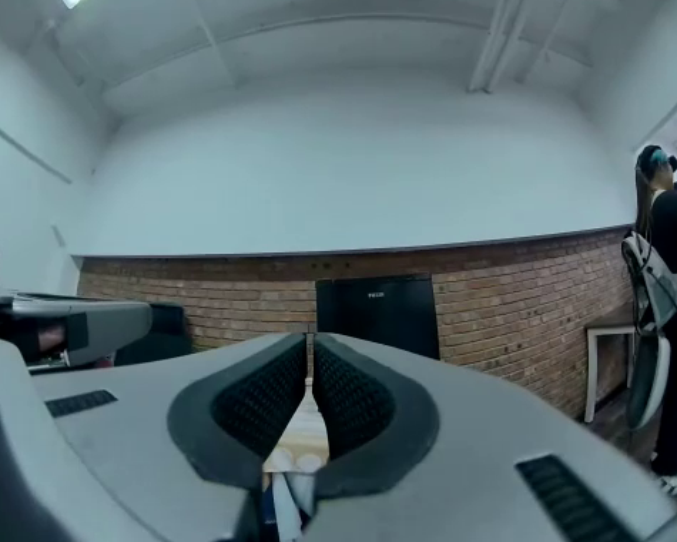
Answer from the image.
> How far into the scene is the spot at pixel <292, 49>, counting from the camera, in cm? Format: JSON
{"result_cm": 120}
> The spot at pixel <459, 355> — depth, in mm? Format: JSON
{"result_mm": 1165}
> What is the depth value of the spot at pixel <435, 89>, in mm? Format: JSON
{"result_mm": 1373}
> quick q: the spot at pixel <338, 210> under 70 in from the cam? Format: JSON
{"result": true}
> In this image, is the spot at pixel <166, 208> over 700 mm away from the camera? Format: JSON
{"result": true}
